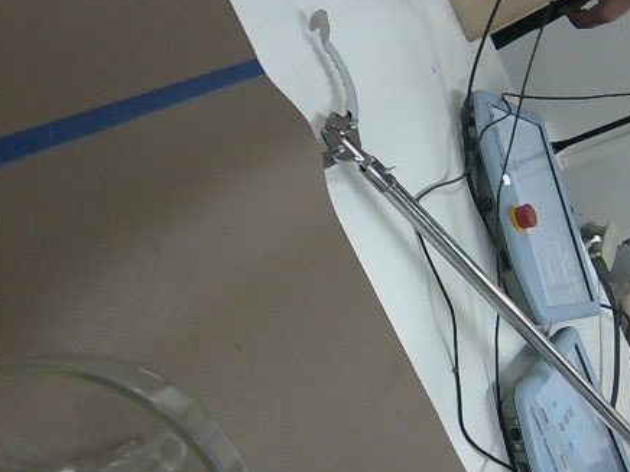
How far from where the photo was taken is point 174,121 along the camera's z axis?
0.33 meters

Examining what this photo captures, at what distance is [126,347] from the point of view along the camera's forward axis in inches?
10.63

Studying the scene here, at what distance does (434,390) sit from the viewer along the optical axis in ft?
1.95

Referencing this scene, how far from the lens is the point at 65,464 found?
0.24m

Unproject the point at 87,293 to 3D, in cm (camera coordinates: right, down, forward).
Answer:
(-8.9, 2.3, 26.4)

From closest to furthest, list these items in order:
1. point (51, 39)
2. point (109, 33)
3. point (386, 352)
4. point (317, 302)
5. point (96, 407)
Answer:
point (96, 407), point (51, 39), point (109, 33), point (317, 302), point (386, 352)

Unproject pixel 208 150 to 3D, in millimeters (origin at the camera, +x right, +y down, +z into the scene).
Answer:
(-54, -43, 342)

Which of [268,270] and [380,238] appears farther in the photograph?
[380,238]

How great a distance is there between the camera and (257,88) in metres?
0.39

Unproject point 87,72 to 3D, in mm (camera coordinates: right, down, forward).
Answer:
(-100, -72, 296)

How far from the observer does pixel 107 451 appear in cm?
25.5

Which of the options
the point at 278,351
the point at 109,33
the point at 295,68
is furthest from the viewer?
the point at 295,68

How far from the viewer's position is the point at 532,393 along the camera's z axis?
709 millimetres

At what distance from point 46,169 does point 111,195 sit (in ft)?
0.10

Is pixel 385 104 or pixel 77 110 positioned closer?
pixel 77 110

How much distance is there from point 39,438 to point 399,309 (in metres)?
0.39

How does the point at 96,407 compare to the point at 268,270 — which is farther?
the point at 268,270

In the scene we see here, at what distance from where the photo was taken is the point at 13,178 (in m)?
0.25

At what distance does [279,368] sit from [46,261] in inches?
5.06

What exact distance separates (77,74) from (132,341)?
0.12 meters

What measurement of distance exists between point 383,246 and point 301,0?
23.6 cm

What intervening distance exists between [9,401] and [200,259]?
0.355ft

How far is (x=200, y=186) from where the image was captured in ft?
1.08
